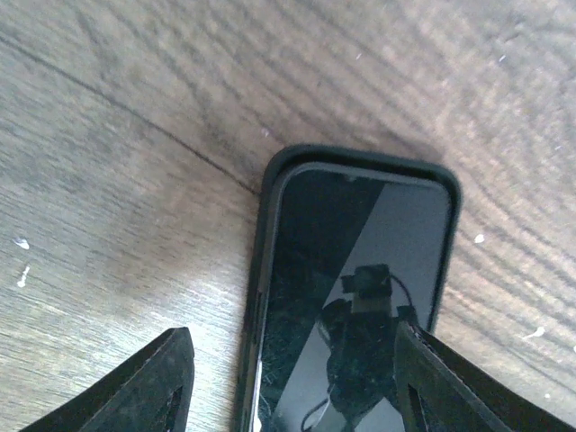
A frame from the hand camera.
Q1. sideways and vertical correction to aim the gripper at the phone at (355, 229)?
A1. Approximately 0.02 m right and 0.02 m up.

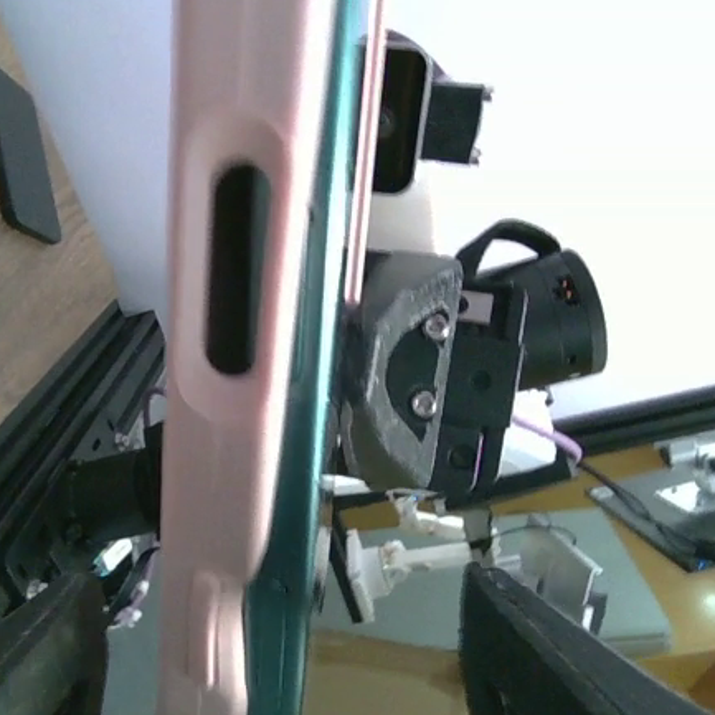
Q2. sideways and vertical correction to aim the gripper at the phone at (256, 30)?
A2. Approximately 0.00 m left and 0.07 m up.

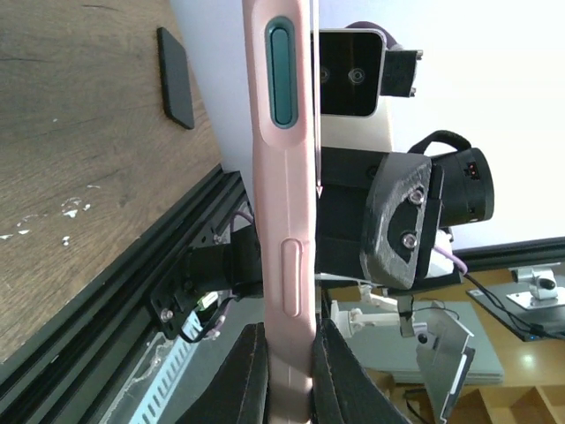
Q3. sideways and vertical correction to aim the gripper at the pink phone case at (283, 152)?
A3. Approximately 0.00 m left and 0.05 m up.

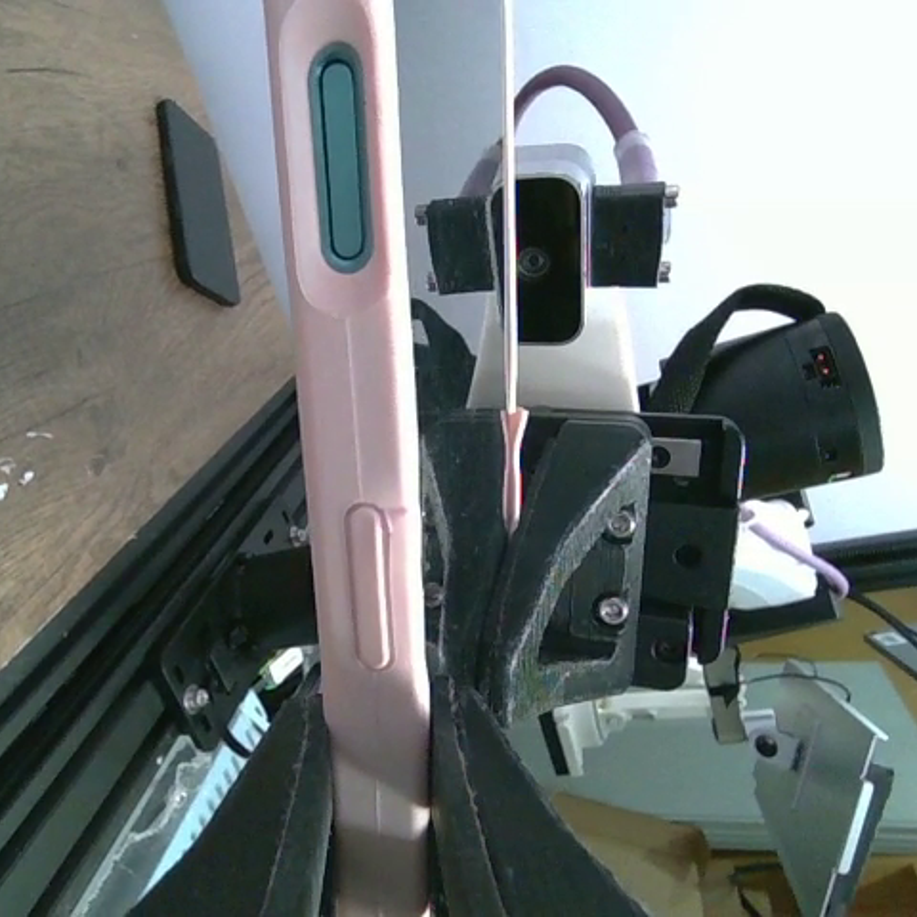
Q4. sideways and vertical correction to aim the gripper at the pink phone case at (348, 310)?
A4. Approximately 0.00 m left and 0.05 m up.

